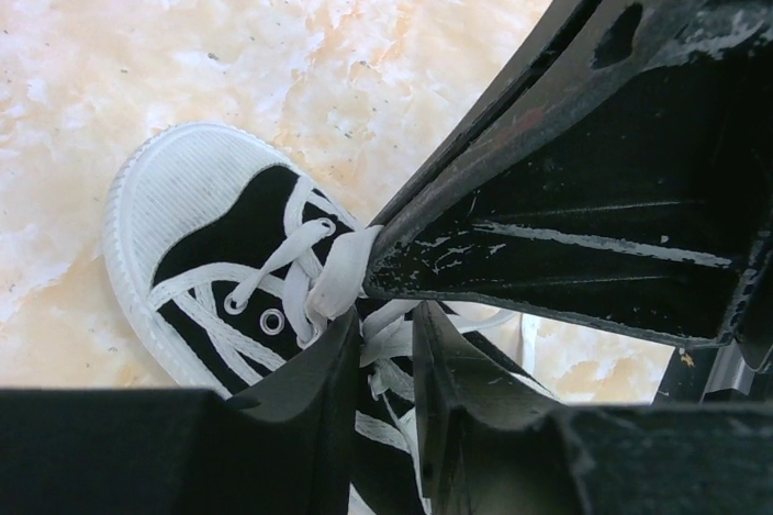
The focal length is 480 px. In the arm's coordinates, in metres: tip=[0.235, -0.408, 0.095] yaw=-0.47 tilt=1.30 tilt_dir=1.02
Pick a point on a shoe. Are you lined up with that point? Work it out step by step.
Shoe: pixel (227, 234)
Spot straight below the gripper: (392, 313)
Error right in the picture ~ -0.055 m
Error up in the picture ~ 0.036 m
Picture right, in the arm's axes = (cos(yaw), sin(yaw)) = (cos(-0.47), sin(-0.47)) = (0.892, -0.453)
Picture up, in the arm's axes = (-sin(yaw), cos(yaw)) = (0.453, 0.892)
Move = error right * picture right + error up * picture up = -0.055 * (0.892, -0.453) + 0.036 * (0.453, 0.892) = (-0.033, 0.057) m
Goal = tip + move = (0.235, -0.408) + (-0.033, 0.057) = (0.202, -0.351) m
Distance to move = sqrt((-0.033)**2 + 0.057**2) = 0.066 m
Lined up (within 0.02 m)? 0.066 >= 0.02, so no
